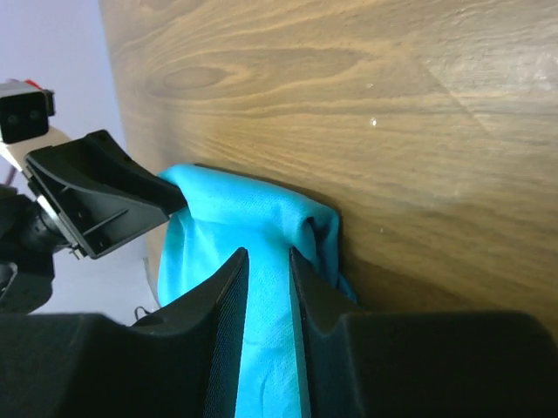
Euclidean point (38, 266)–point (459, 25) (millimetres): 413
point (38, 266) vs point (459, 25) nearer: point (459, 25)
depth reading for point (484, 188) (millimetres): 80
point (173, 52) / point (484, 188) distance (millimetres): 266
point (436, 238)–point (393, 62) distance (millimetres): 50
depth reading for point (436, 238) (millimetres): 94
